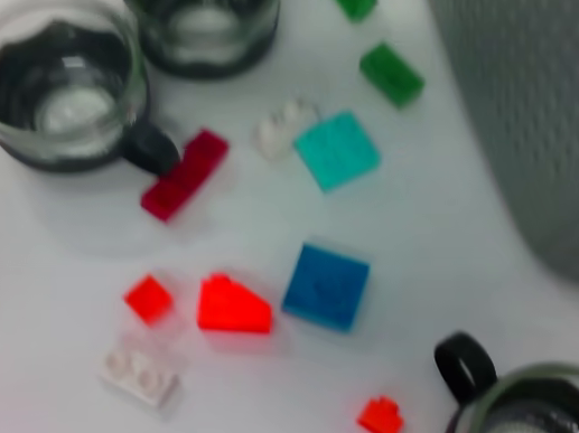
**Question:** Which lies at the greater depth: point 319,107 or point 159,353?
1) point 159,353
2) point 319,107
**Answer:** 2

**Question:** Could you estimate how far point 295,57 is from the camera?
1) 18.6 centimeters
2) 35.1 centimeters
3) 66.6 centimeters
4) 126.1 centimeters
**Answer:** 2

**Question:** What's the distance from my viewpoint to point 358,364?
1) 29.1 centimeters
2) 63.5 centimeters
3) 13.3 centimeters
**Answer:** 1

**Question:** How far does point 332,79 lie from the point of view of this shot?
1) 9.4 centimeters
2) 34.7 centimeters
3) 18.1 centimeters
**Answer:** 2

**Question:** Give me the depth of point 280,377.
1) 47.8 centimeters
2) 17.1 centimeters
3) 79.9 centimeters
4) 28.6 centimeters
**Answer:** 4

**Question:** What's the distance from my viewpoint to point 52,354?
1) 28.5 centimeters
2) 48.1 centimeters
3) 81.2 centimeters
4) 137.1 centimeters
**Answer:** 1

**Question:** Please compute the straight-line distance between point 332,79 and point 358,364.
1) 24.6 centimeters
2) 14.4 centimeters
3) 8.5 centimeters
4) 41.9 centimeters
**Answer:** 2

